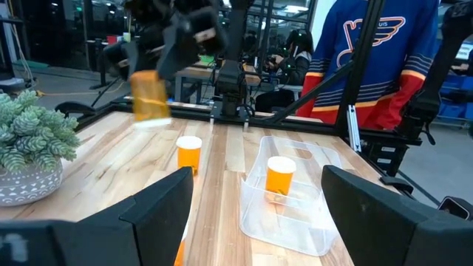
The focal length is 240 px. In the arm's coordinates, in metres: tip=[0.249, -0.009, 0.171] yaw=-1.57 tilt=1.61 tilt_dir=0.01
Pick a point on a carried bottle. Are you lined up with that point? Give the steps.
Carried bottle: pixel (150, 96)
Spot straight below the gripper: below the image
Gap right in the image ≈ -0.117 m
Gap up in the image ≈ 0.187 m
Image right, in the arm's axes = (cos(yaw), sin(yaw)) = (cos(-1.57), sin(-1.57)) = (0.001, -1.000)
Image up, in the arm's axes = (-sin(yaw), cos(yaw)) = (1.000, 0.001)
Move = gap right · image right + gap up · image up = -0.117 · (0.001, -1.000) + 0.187 · (1.000, 0.001) = (0.187, 0.117) m
Target = tip + move = (0.249, -0.009) + (0.187, 0.117) = (0.436, 0.108) m
Length of the move = √(0.187² + 0.117²) = 0.221 m
Lined up (within 0.02 m)? 0.221 ≥ 0.02, so no
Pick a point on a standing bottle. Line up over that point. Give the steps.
Standing bottle: pixel (189, 154)
Spot straight below the gripper: below the image
Gap right in the image ≈ -0.086 m
Gap up in the image ≈ 0.308 m
Image right, in the arm's axes = (cos(yaw), sin(yaw)) = (cos(-1.57), sin(-1.57)) = (0.001, -1.000)
Image up, in the arm's axes = (-sin(yaw), cos(yaw)) = (1.000, 0.001)
Move = gap right · image right + gap up · image up = -0.086 · (0.001, -1.000) + 0.308 · (1.000, 0.001) = (0.308, 0.086) m
Target = tip + move = (0.249, -0.009) + (0.308, 0.086) = (0.557, 0.077) m
Length of the move = √(0.308² + 0.086²) = 0.320 m
Lined up before the move (within 0.02 m)? 0.320 ≥ 0.02, so no
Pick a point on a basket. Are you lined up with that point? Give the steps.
Basket: pixel (296, 214)
Spot straight below the gripper: below the image
Gap right in the image ≈ 0.106 m
Gap up in the image ≈ 0.229 m
Image right, in the arm's axes = (cos(yaw), sin(yaw)) = (cos(-1.57), sin(-1.57)) = (0.001, -1.000)
Image up, in the arm's axes = (-sin(yaw), cos(yaw)) = (1.000, 0.001)
Move = gap right · image right + gap up · image up = 0.106 · (0.001, -1.000) + 0.229 · (1.000, 0.001) = (0.229, -0.106) m
Target = tip + move = (0.249, -0.009) + (0.229, -0.106) = (0.478, -0.115) m
Length of the move = √(0.229² + (-0.106)²) = 0.252 m
Lined up (within 0.02 m)? 0.252 ≥ 0.02, so no
